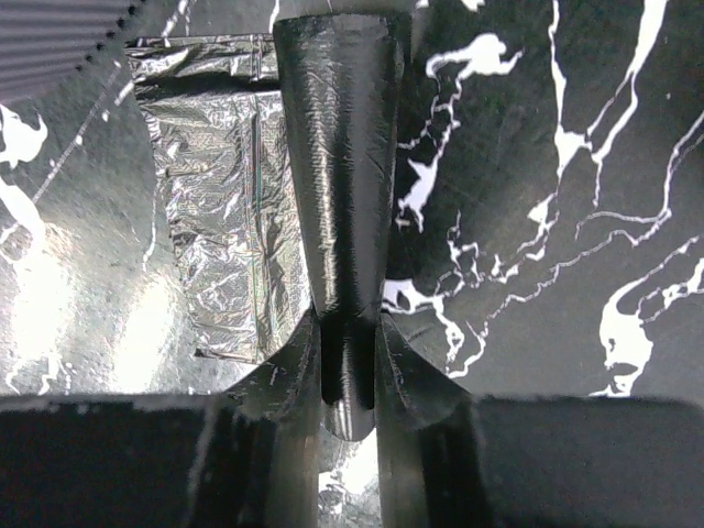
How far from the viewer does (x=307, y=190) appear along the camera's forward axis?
11.0 centimetres

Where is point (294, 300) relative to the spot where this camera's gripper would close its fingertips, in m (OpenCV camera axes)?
(-0.021, -0.008, 0.006)

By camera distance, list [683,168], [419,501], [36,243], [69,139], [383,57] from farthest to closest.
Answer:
[36,243] → [69,139] → [683,168] → [383,57] → [419,501]

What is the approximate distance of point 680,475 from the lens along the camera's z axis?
0.031 m

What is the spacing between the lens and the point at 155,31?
123mm

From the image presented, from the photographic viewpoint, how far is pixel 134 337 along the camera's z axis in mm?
180

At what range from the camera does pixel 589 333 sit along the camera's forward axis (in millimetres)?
146

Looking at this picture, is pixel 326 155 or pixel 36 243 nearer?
pixel 326 155

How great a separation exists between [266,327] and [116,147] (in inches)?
3.16

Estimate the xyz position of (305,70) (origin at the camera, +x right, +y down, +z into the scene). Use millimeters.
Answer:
(-11, -44, 96)

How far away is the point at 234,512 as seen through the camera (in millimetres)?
46

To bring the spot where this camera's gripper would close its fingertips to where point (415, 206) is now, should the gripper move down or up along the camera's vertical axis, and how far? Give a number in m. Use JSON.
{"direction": "up", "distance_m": 0.039}

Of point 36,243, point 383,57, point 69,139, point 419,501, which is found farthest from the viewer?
point 36,243

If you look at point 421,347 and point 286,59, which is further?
point 421,347

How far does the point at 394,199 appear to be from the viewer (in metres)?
0.135

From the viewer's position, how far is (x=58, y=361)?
0.640ft

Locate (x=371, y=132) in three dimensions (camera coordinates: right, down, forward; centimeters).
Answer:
(0.4, -3.2, 10.2)

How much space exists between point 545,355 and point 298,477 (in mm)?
112

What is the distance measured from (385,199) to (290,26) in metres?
0.045

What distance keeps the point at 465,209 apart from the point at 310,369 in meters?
0.071

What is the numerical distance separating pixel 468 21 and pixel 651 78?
4.9 centimetres

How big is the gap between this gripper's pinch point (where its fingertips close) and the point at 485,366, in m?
0.053

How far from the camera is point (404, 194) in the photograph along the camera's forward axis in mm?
134

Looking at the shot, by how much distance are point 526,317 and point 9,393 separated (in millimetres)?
244

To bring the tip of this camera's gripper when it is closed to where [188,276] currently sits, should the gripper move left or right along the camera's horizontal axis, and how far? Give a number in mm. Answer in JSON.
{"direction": "left", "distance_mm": 61}

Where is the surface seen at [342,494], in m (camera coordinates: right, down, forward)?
(-0.007, 0.109, 0.207)
